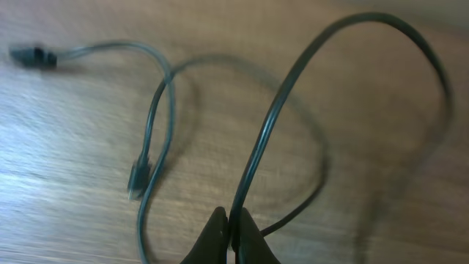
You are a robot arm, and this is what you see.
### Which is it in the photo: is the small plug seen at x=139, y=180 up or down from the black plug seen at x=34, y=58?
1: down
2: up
1

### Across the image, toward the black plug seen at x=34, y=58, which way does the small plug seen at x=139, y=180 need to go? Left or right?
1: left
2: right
1

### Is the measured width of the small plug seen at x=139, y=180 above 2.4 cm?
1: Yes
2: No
2

